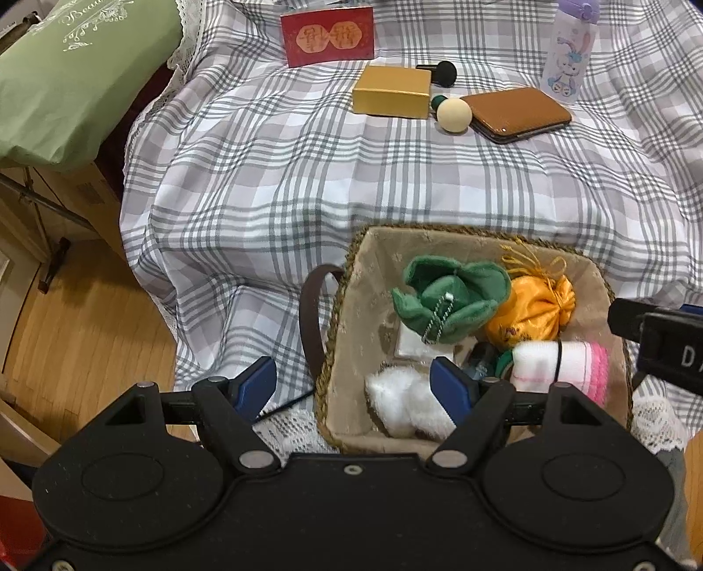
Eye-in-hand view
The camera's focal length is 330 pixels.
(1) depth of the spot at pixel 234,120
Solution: 0.336 m
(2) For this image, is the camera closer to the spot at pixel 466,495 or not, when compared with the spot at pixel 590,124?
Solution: yep
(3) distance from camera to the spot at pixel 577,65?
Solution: 0.301 m
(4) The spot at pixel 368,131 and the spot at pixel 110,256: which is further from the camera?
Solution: the spot at pixel 110,256
